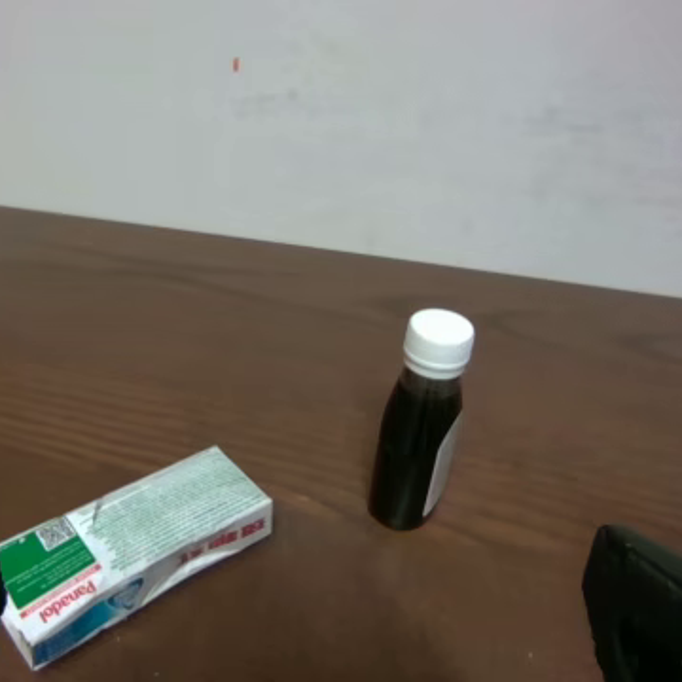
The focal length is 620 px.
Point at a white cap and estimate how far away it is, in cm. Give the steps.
Position in the image: (440, 330)
Endpoints: (430, 378), (446, 312)
Size in pixels = √((446 − 430)² + (378 − 312)²) = 68 px
Physical size ≈ 3.1 cm
Distance = focal length × physical size / size in pixels = 620 × 3.1 / 68 = 28.3 cm
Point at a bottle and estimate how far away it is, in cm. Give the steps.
Position in the image: (419, 427)
Endpoints: (385, 412), (460, 427)
Size in pixels = √((460 − 385)² + (427 − 412)²) = 76 px
Physical size ≈ 3.5 cm
Distance = focal length × physical size / size in pixels = 620 × 3.5 / 76 = 28.6 cm
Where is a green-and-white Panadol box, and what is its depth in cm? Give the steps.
Position in the image: (99, 559)
Endpoints: (101, 499), (155, 595)
Size in pixels = √((155 − 101)² + (595 − 499)²) = 110 px
Physical size ≈ 4.9 cm
Distance = focal length × physical size / size in pixels = 620 × 4.9 / 110 = 27.6 cm
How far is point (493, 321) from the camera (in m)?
0.515
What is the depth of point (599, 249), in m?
0.558
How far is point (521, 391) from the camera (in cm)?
43.0
